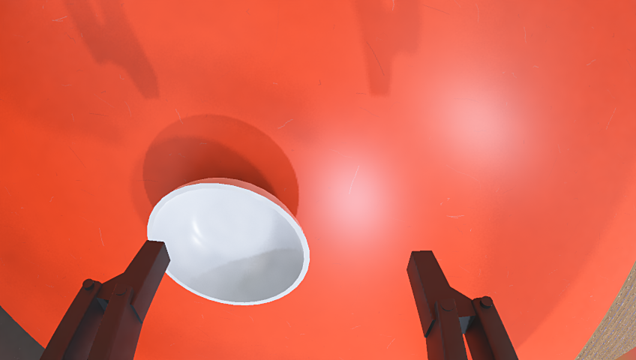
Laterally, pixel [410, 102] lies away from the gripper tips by 2in right.
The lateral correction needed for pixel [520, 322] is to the right.
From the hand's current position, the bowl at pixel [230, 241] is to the left.
